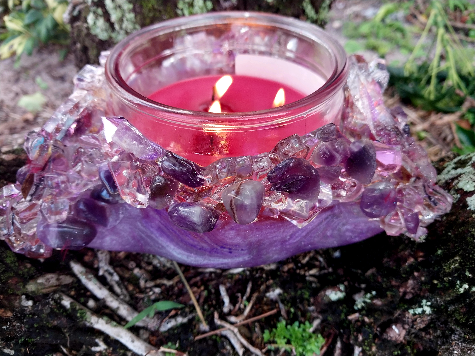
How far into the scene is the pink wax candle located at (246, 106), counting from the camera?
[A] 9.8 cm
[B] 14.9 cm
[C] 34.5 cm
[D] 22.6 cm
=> [D] 22.6 cm
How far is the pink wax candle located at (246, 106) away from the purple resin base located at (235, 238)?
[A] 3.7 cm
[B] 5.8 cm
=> [B] 5.8 cm
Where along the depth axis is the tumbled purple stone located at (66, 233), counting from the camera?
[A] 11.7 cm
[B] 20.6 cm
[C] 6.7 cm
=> [B] 20.6 cm
